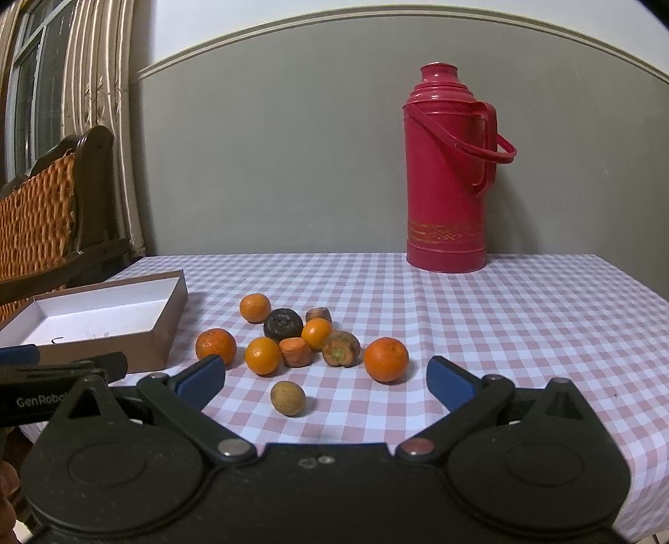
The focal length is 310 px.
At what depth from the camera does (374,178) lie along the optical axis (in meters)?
0.612

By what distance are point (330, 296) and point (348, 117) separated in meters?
0.388

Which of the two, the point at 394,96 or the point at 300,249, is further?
the point at 300,249

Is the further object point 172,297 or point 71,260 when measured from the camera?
point 71,260

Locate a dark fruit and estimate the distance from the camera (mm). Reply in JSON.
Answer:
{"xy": [283, 324], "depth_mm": 323}

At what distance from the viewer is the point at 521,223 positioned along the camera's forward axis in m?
0.565

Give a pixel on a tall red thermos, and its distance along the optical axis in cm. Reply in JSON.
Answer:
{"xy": [448, 188], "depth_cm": 45.4}

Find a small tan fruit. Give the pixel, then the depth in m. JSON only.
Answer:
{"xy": [287, 398], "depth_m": 0.218}

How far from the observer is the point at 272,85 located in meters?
0.585

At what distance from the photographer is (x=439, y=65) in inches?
16.30

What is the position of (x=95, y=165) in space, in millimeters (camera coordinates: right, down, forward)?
(-619, -313, 619)

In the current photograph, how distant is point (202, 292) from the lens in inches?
19.23

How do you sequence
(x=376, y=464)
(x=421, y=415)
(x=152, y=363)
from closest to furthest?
1. (x=376, y=464)
2. (x=421, y=415)
3. (x=152, y=363)

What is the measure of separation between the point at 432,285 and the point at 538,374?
237mm

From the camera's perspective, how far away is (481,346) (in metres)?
0.290

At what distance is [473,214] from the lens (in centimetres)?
46.5

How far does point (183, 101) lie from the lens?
2.093 ft

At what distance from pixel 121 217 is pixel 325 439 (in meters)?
0.840

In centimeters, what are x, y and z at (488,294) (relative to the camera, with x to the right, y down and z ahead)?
(23.1, 1.7, 40.4)

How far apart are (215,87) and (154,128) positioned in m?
0.220
